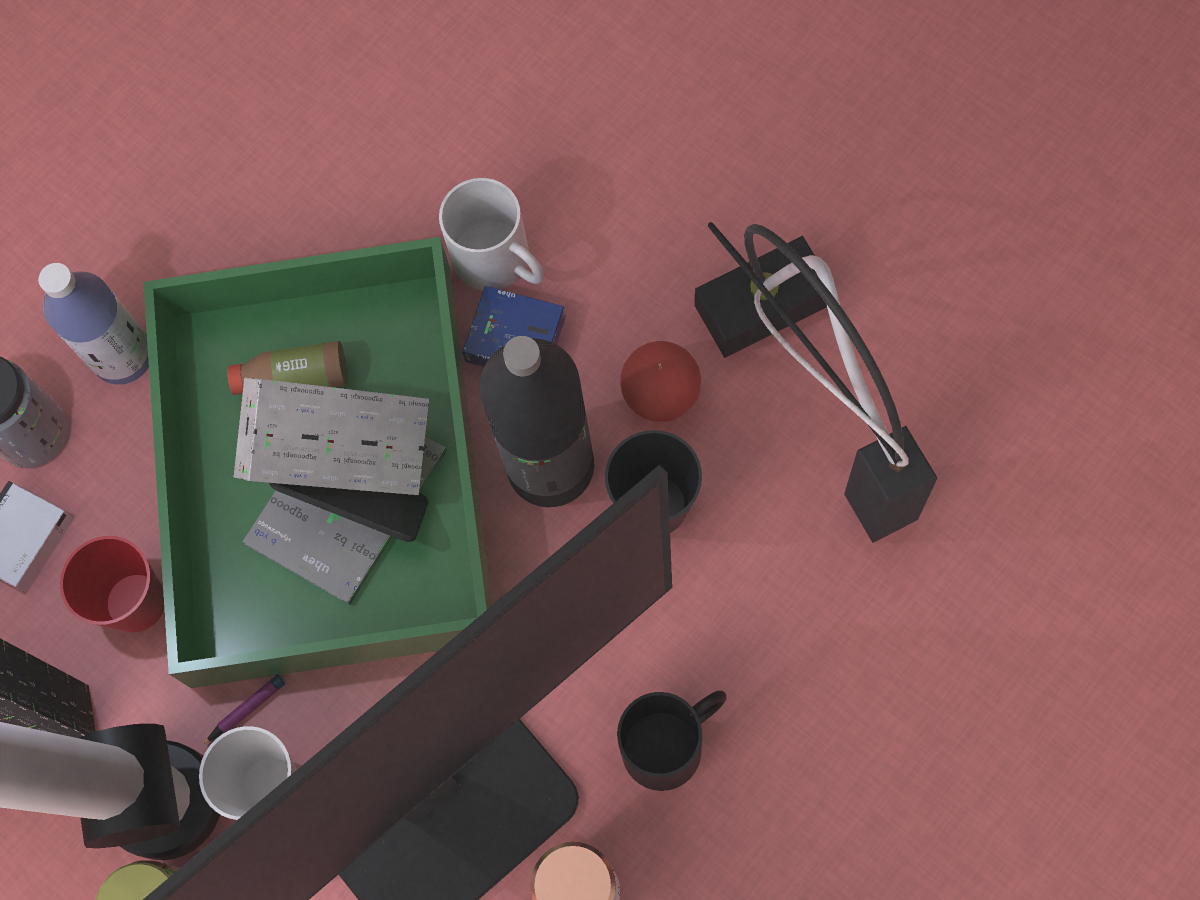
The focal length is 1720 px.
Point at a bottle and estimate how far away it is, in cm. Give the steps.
Pixel: (538, 420)
Edges: (491, 429), (585, 412)
Size in the image = sqrt((585 - 491)^2 + (429 - 412)^2) = 96 px
Real size ≈ 8.4 cm
Depth = focal length * real size / size in the image = 1720 * 8.4 / 96 = 150.5 cm
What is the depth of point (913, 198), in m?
1.787
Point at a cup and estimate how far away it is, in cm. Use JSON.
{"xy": [645, 459], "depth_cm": 166.7}
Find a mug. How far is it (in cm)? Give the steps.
Pixel: (485, 226)
Edges: (466, 181), (504, 287)
Size in the image = sqrt((504 - 466)^2 + (287 - 181)^2) = 113 px
Real size ≈ 11.4 cm
Depth = focal length * real size / size in the image = 1720 * 11.4 / 113 = 173.5 cm
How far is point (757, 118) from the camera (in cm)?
182.4
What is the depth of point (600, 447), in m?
1.720
